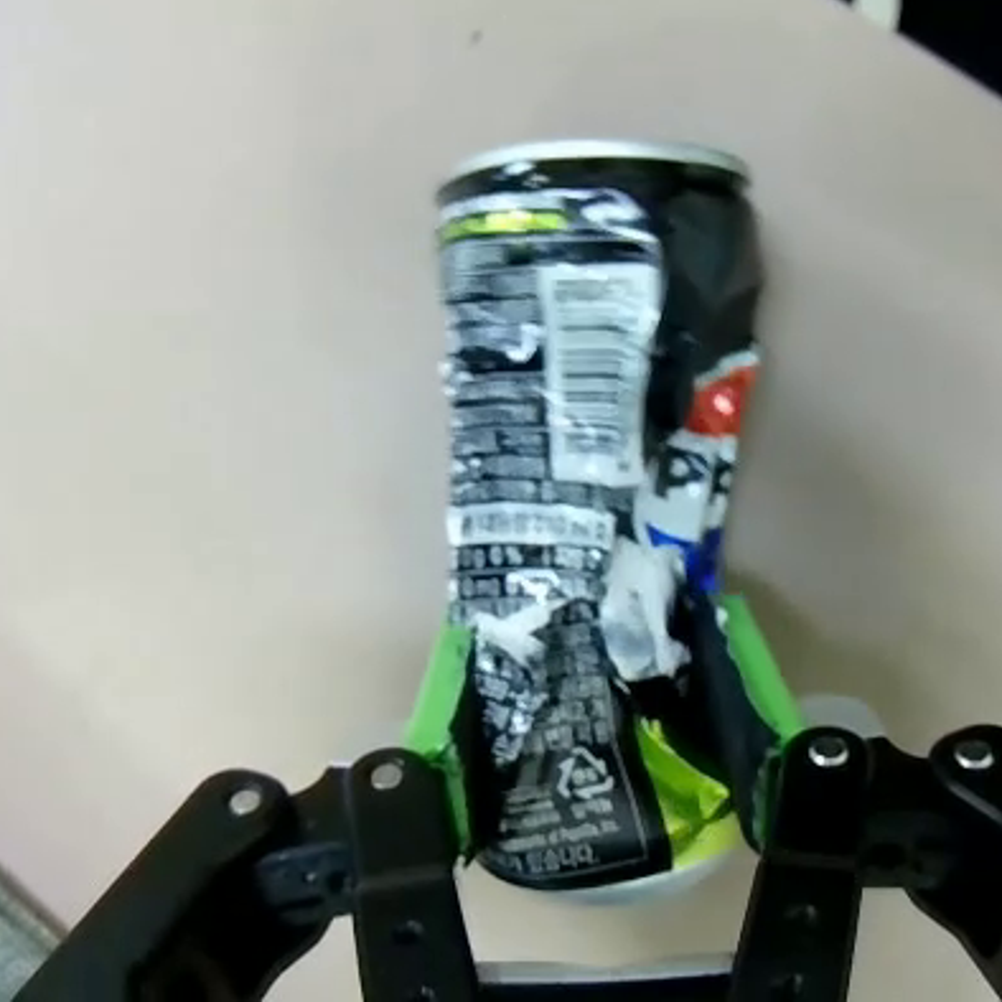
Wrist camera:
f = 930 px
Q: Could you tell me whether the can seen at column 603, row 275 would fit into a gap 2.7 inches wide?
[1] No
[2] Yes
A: 2
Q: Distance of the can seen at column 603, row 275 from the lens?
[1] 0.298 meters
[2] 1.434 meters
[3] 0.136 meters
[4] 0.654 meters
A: 3
